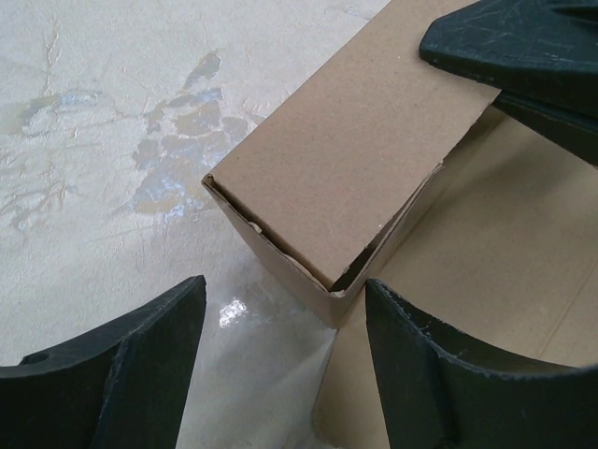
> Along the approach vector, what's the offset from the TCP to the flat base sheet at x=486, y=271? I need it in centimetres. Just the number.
3.6
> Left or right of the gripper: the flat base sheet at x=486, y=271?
right
